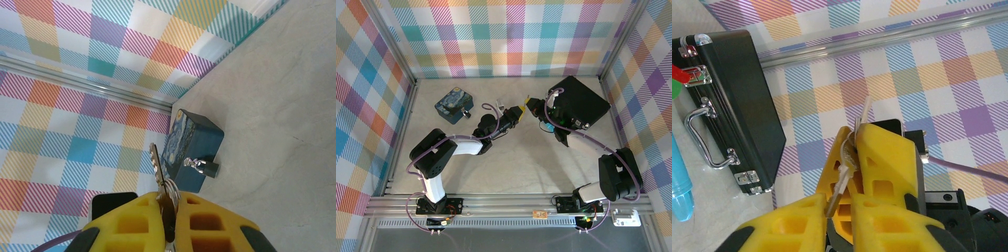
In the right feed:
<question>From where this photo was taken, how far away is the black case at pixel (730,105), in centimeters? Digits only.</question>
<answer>32.4</answer>
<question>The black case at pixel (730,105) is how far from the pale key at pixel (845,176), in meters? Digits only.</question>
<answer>0.295</answer>
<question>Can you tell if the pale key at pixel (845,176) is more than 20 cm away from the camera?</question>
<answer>No.</answer>
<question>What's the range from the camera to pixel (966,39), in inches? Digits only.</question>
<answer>27.3</answer>
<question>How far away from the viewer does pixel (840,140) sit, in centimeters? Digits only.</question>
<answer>10.2</answer>
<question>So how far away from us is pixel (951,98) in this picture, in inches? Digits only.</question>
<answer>25.9</answer>
